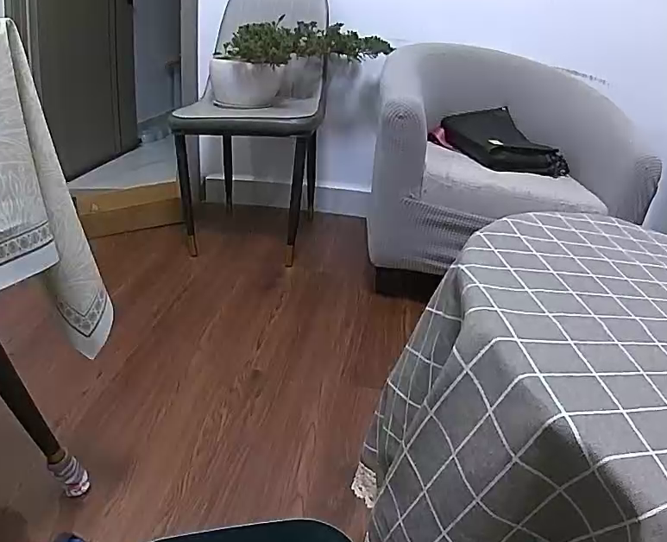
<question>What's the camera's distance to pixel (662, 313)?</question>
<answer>Somewhere near 0.37 m.</answer>
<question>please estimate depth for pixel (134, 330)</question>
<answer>1.20 m, roughly.</answer>
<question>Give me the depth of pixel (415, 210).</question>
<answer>About 1.25 m from the camera.</answer>
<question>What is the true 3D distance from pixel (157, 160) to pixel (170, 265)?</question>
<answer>It comes to 1.27 m.</answer>
